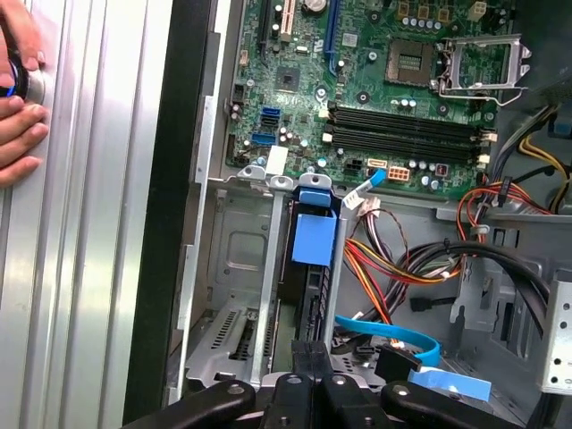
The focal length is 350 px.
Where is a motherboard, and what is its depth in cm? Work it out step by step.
Location: (340, 79)
Opposite edges: (236, 72), (496, 101)
Apparent size = sqrt((496 - 236)^2 + (101 - 72)^2) = 262 px
True size: about 24.5 cm
Depth = focal length * true size / apparent size = 350 * 24.5 / 262 = 32.7 cm
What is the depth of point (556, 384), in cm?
19.0
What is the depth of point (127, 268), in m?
0.353
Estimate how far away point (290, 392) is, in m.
0.098
